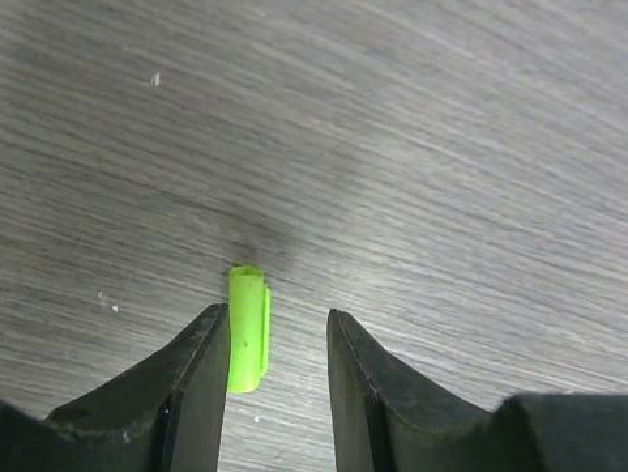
[request] How far forward along the gripper's pointing direction does the small bright green plastic cap at (250, 294) sit relative to the gripper's fingertips?
[reply] Roughly 1.0 cm.
[request] Is the small bright green plastic cap at (250, 294) left or right of the gripper, and by how much?
[reply] Left 0.8 cm.
